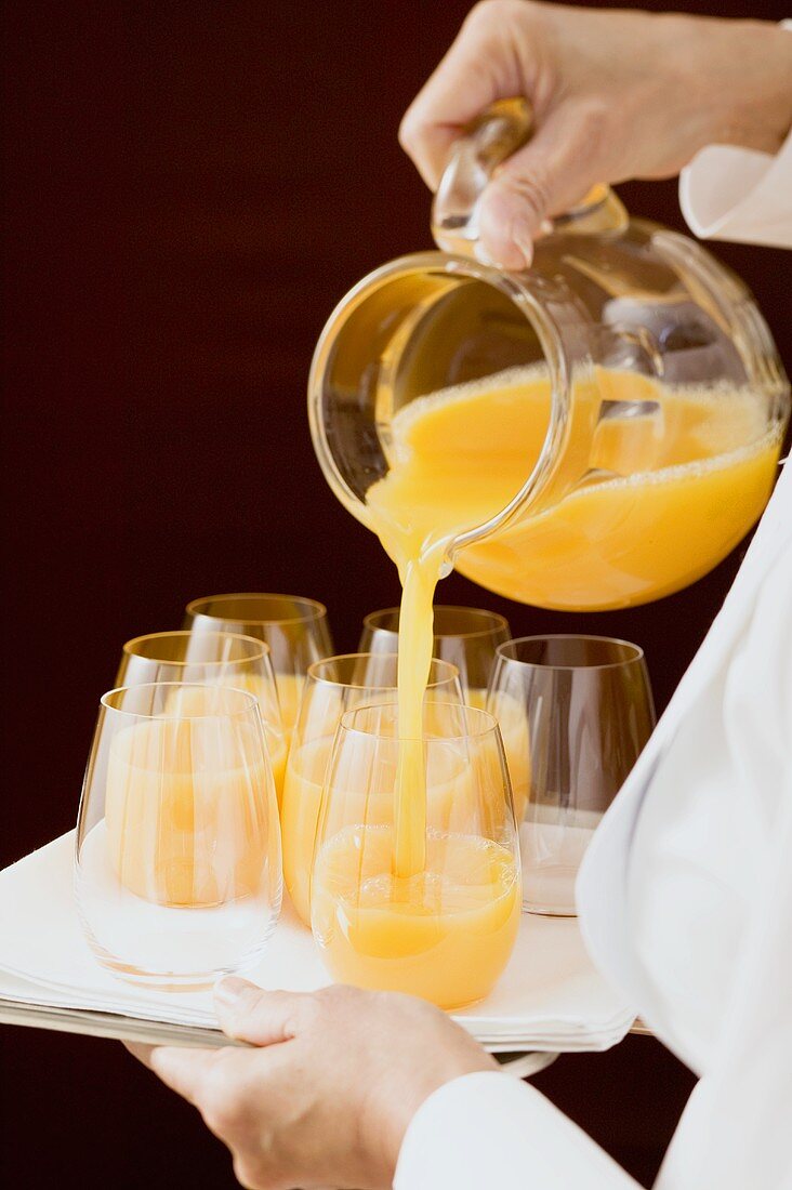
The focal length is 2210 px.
Can you estimate how wide the glass pitcher at (558, 393) actually is?
Answer:
15.8 centimeters
length the glass rim at (458, 737) please
Answer:
6.3 centimeters
The pitcher handle at (482, 170) — depth?
Answer:
80.4 centimeters
Any idea how wide the stemless glass at (445, 865) is?
Answer:
7.8 centimeters
Please estimate how far the glass rim at (458, 737) lies from the stemless glass at (445, 865).
Answer:
5.0 centimeters
